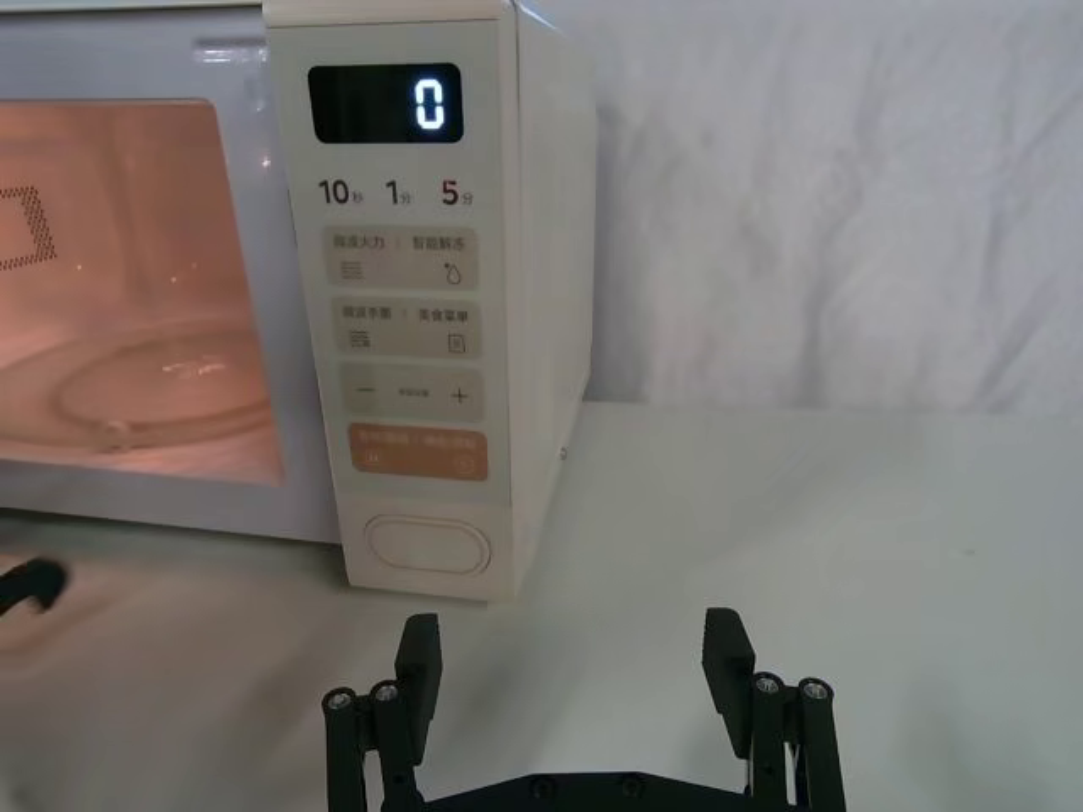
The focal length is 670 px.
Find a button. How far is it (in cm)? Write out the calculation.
Location: (432, 543)
Edges: (367, 539), (490, 549)
Span in pixels = √((490 − 367)² + (549 − 539)²) = 123 px
True span ≈ 5.6 cm
Depth = focal length × true span / span in pixels = 670 × 5.6 / 123 = 30.5 cm
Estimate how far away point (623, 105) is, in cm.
52.2
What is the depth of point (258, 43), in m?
0.220
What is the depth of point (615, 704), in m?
0.267
